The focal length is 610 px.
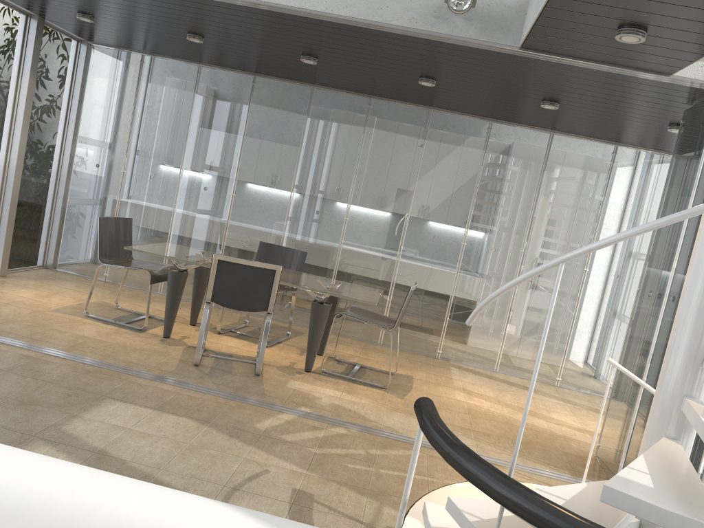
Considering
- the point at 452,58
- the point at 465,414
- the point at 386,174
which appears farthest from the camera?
the point at 386,174

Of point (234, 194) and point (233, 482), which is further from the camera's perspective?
point (234, 194)

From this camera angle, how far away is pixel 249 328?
6440 millimetres

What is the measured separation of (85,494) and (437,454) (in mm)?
2941

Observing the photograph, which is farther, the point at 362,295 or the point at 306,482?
the point at 362,295

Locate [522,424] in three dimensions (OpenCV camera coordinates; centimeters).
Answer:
(63, 59, 224)

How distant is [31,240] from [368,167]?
394 cm

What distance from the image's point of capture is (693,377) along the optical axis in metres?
2.65

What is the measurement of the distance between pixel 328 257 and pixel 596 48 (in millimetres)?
3915

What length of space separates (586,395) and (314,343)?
3.24 metres

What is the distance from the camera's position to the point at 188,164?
7037 mm

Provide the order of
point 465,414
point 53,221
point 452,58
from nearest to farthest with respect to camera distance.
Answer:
point 452,58 < point 465,414 < point 53,221

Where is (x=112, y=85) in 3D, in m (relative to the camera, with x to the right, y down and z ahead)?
(-2.77, -2.06, 7.04)

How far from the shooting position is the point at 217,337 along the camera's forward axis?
19.1 ft

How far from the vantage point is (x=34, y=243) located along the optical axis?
7.03 meters

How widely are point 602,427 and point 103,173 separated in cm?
589

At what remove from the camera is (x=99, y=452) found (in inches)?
124

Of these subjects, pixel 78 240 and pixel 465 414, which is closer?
pixel 465 414

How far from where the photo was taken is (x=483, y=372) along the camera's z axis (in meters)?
6.64

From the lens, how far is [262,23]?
181 inches

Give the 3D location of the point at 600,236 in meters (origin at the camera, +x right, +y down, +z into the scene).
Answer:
(2.66, -0.29, 6.53)

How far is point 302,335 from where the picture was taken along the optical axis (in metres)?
6.63

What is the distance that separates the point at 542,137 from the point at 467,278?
1.72 metres
